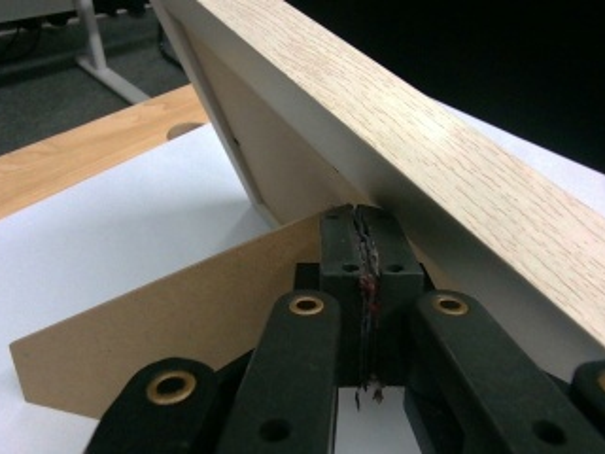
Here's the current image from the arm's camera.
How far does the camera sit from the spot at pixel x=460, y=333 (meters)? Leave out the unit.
0.063
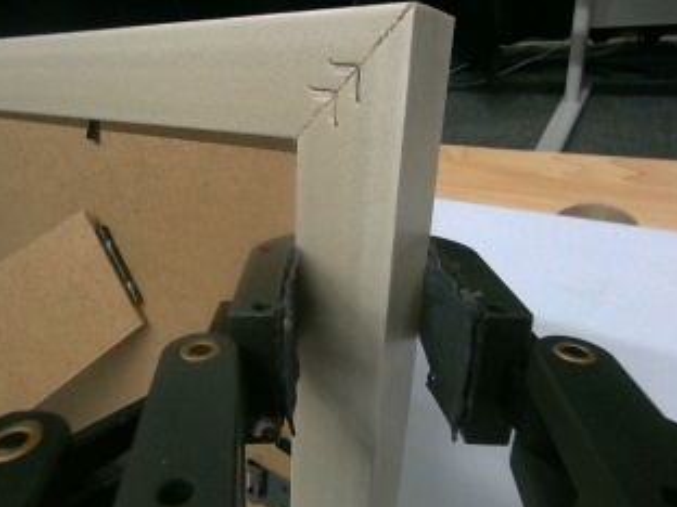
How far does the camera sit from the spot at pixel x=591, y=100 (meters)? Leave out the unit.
1.587
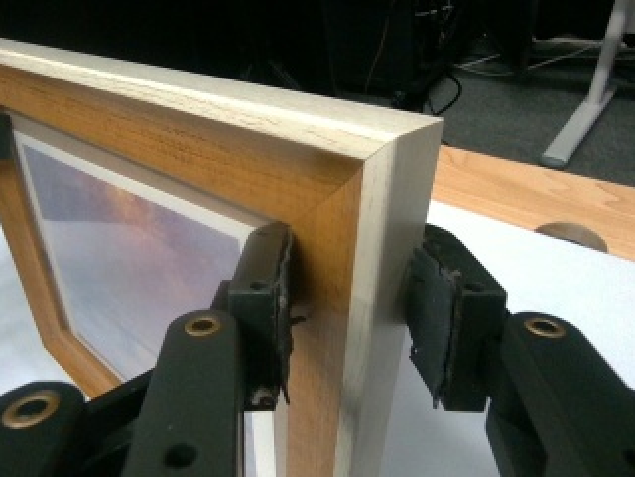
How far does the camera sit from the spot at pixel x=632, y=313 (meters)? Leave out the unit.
0.250
